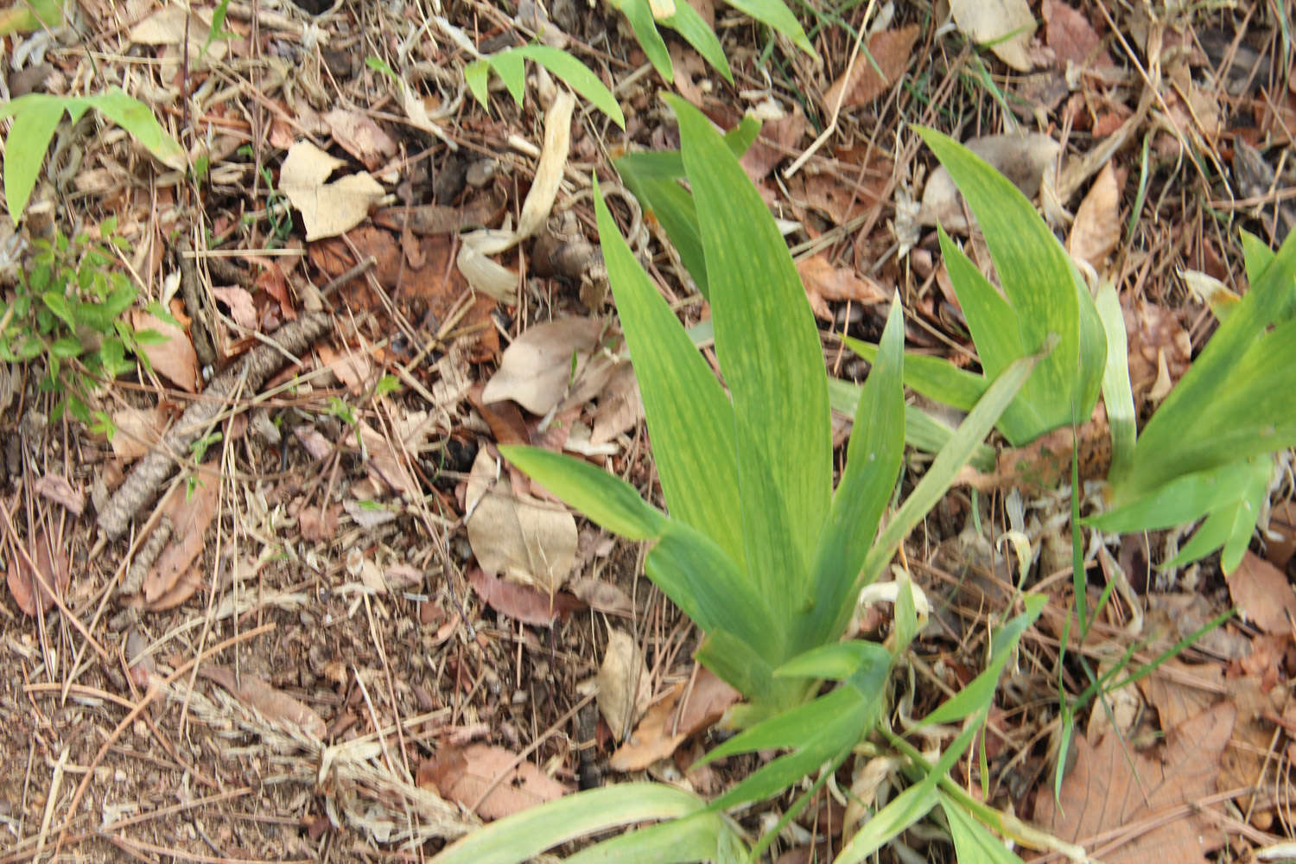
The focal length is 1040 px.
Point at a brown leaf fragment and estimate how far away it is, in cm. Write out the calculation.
Location: (489, 780)
Opposite edges: (419, 767), (567, 793)
Apparent size = √((567 - 419)² + (793 - 767)²) = 150 px
Real size ≈ 7.3 cm
Distance from the camera = focal length × real size / apparent size = 1040 × 7.3 / 150 = 50.6 cm
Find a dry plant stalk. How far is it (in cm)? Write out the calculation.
Location: (205, 416)
Opposite edges: (98, 524), (321, 313)
Apparent size = √((321 - 98)² + (524 - 313)²) = 307 px
Real size ≈ 16.0 cm
Distance from the camera = focal length × real size / apparent size = 1040 × 16.0 / 307 = 54.2 cm
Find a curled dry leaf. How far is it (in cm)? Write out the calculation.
Location: (517, 530)
Opposite edges: (469, 473), (564, 581)
Apparent size = √((564 - 469)² + (581 - 473)²) = 144 px
Real size ≈ 7.2 cm
Distance from the camera = focal length × real size / apparent size = 1040 × 7.2 / 144 = 52.0 cm
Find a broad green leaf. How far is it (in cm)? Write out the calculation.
Location: (751, 365)
Opposite edges: (700, 111), (801, 601)
Apparent size = √((801 - 700)² + (601 - 111)²) = 500 px
Real size ≈ 20.4 cm
Distance from the camera = focal length × real size / apparent size = 1040 × 20.4 / 500 = 42.4 cm
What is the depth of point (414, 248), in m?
0.560
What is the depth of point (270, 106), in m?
0.569
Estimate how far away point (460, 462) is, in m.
0.541
